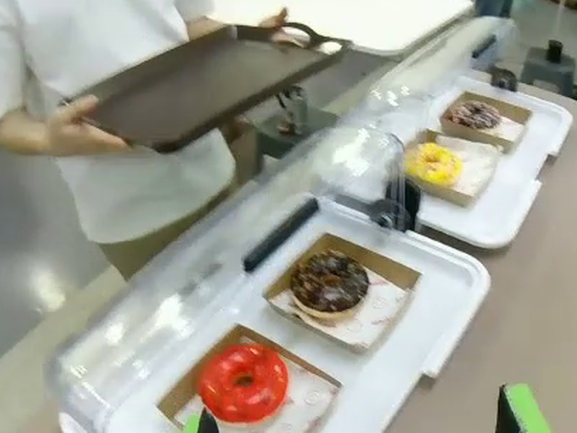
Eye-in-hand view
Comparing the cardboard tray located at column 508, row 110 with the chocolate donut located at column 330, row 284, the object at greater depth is the cardboard tray.
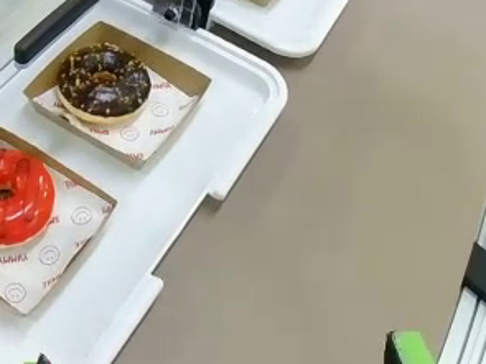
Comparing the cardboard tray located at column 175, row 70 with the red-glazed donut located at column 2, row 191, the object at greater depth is the cardboard tray.
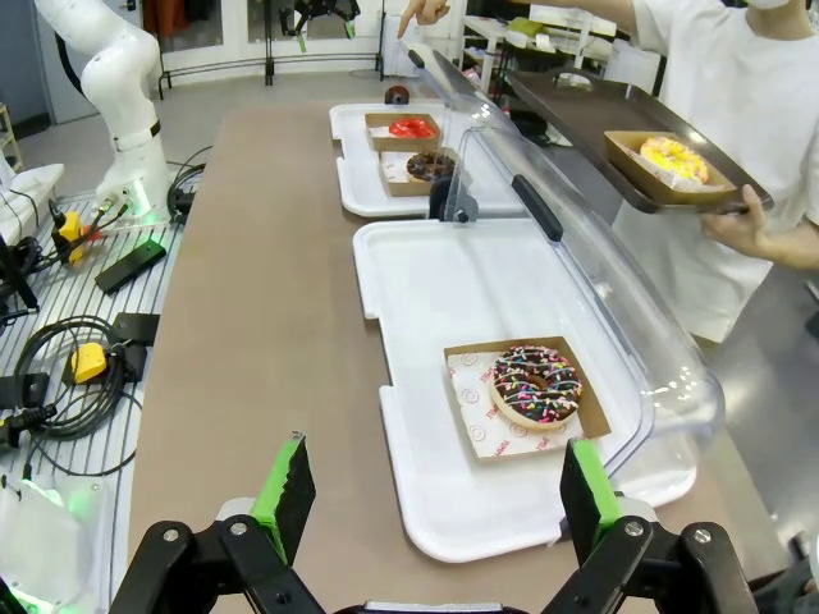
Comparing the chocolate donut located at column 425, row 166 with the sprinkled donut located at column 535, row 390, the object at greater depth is the chocolate donut.
